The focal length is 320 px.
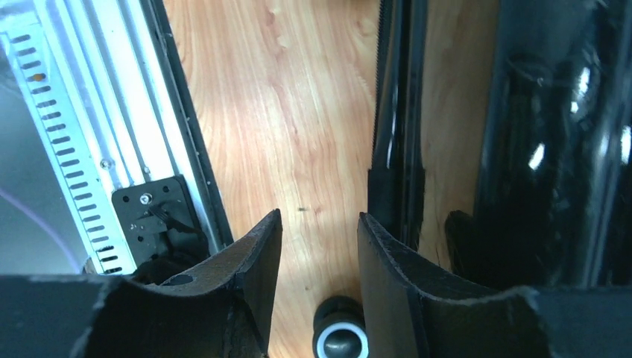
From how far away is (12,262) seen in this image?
0.323 meters

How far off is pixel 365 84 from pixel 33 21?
0.966 feet

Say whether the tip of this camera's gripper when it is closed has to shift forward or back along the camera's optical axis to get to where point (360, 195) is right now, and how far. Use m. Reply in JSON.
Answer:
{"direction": "forward", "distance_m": 0.154}

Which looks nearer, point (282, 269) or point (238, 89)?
point (238, 89)

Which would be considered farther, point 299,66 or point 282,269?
point 282,269

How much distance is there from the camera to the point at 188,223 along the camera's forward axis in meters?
0.307

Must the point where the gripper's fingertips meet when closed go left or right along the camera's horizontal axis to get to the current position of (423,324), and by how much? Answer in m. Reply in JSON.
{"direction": "right", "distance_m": 0.019}

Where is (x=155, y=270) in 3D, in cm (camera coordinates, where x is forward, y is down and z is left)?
(27.4, 7.6, 14.3)

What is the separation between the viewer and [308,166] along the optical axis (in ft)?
0.984

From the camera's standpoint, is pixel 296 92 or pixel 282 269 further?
pixel 282 269

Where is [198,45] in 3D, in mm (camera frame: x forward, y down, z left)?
(281, -120, 108)

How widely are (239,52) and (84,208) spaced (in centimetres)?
21.2

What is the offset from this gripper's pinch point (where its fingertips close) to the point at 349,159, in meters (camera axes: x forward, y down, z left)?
(0.148, -0.039, -0.027)

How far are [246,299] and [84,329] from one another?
0.044m

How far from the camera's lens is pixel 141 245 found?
12.17 inches

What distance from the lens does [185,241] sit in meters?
0.309

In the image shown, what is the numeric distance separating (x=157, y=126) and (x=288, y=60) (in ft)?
0.440

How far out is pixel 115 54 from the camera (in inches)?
11.13

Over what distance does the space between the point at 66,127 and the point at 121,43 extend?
9.4 cm

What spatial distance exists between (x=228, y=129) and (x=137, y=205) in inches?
4.46

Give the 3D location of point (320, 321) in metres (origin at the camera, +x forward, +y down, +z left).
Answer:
(0.292, 0.127, 0.001)

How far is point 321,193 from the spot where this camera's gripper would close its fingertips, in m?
0.155

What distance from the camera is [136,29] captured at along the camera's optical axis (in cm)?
27.9

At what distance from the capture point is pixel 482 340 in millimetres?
43

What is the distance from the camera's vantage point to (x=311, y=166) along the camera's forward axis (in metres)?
0.300
